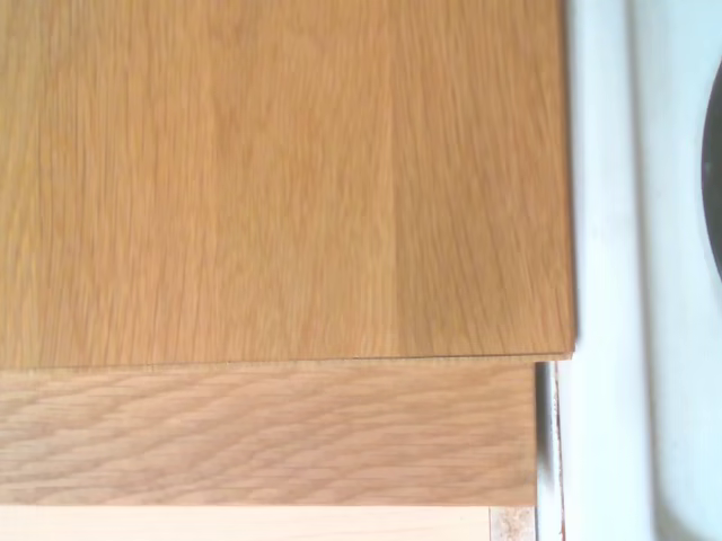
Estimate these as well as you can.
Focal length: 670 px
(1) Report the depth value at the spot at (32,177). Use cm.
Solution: approximately 19.5 centimeters
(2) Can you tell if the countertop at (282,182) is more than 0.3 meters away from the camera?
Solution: no
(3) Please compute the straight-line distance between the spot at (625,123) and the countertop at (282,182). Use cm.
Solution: approximately 10.1 centimeters
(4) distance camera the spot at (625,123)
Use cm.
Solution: approximately 19.8 centimeters
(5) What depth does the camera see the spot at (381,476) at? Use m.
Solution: approximately 0.231 meters
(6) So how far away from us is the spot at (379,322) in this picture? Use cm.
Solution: approximately 19.4 centimeters
